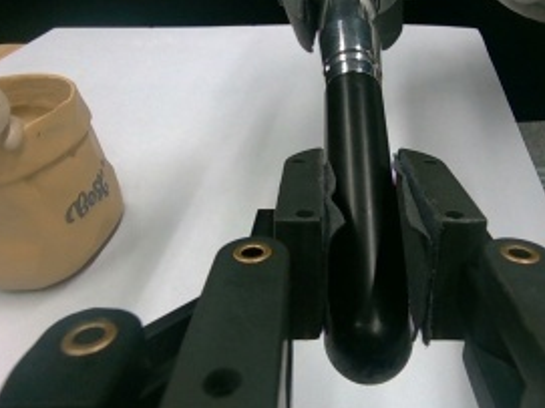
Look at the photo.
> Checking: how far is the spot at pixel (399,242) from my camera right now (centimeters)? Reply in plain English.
The distance from the camera to the spot at pixel (399,242) is 9.6 centimeters.
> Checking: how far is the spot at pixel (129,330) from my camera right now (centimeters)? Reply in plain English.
The distance from the camera to the spot at pixel (129,330) is 6.4 centimeters.
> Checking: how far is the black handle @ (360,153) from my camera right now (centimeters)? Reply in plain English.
The distance from the camera to the black handle @ (360,153) is 10.8 centimeters.
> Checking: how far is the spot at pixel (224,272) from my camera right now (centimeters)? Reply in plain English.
The distance from the camera to the spot at pixel (224,272) is 7.2 centimeters.
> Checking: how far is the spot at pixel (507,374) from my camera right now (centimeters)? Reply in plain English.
The distance from the camera to the spot at pixel (507,374) is 6.5 centimeters.
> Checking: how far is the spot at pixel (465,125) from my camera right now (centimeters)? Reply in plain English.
The distance from the camera to the spot at pixel (465,125) is 30.6 centimeters.
